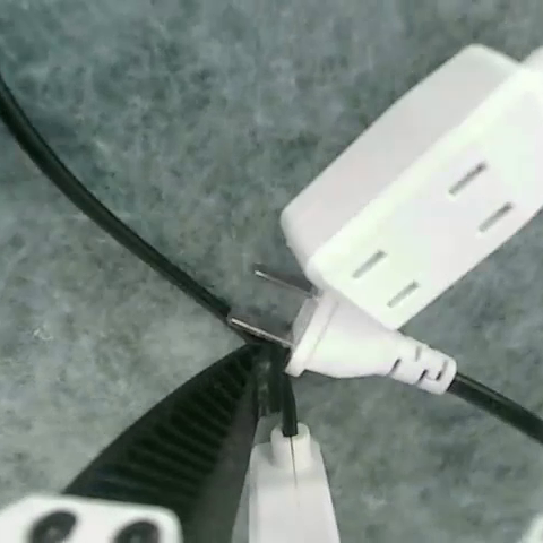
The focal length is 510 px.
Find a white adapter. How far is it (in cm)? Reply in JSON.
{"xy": [458, 164], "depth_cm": 8.4}
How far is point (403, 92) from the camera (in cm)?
10.6
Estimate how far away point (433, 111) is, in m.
0.088
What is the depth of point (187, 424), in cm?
9.6
